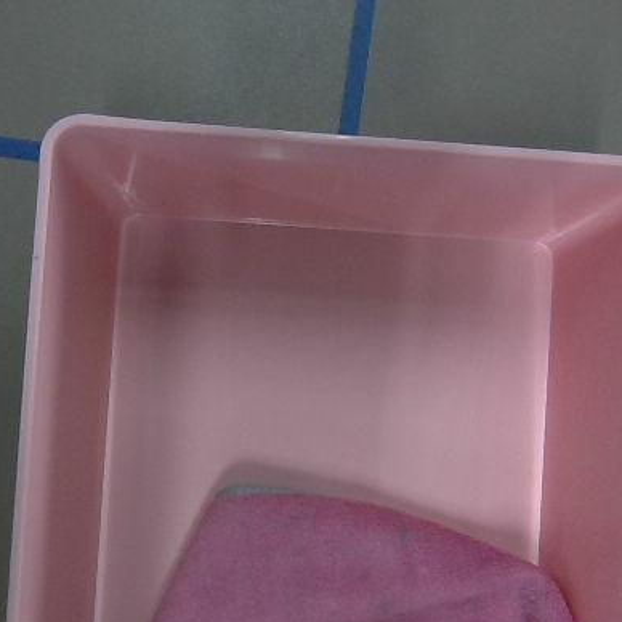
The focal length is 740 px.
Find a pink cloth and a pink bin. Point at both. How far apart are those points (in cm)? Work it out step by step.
Pink cloth: at (302, 597), depth ≈ 35.7 cm
Pink bin: at (430, 329), depth ≈ 37.9 cm
Difference in the image plane ≈ 14.6 cm
Depth difference = 37.9 - 35.7 = 2.2 cm
Distance = √(difference in the image plane² + depth difference²) = √(14.6² + 2.2²) = 14.8 cm
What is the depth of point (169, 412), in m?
0.373
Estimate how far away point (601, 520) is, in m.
0.322
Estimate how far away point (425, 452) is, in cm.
37.8
